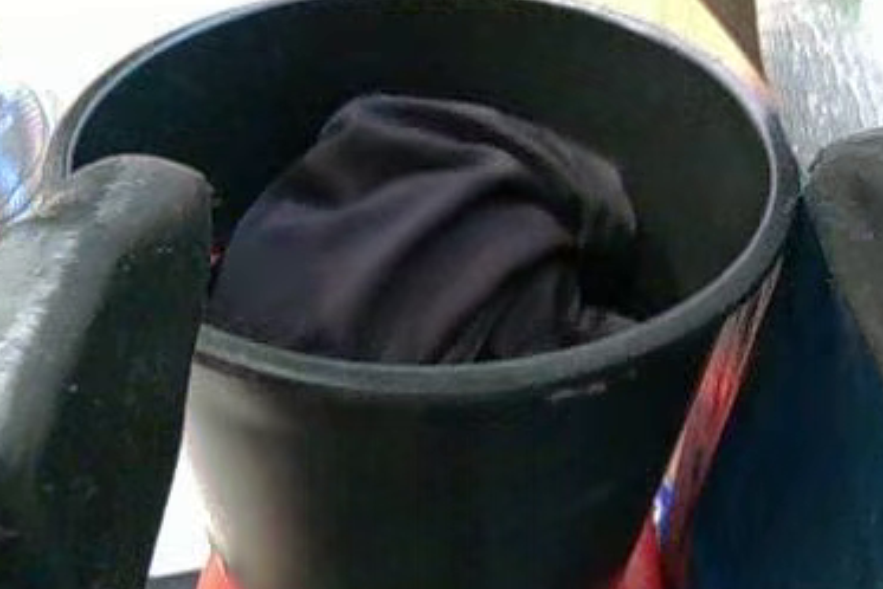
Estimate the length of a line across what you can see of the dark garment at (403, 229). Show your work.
True span ~ 20.2 cm
Endpoints: (243, 220), (633, 244)
Span in pixels = sqrt((633 - 243)**2 + (244 - 220)**2) = 391 px
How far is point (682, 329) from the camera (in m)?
0.302
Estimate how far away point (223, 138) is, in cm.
50.5
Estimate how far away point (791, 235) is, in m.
0.344
